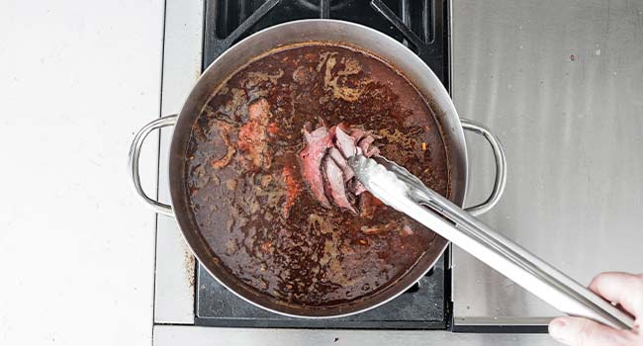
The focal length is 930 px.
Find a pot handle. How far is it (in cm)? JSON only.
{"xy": [136, 162], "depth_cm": 108.5}
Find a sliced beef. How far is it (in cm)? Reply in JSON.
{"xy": [334, 163], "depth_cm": 105.0}
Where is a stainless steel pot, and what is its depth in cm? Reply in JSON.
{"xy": [293, 38], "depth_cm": 110.8}
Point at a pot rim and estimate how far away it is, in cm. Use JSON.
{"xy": [368, 298], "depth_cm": 109.6}
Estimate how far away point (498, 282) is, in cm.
122.1
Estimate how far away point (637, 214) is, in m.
1.252
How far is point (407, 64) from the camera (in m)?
1.105
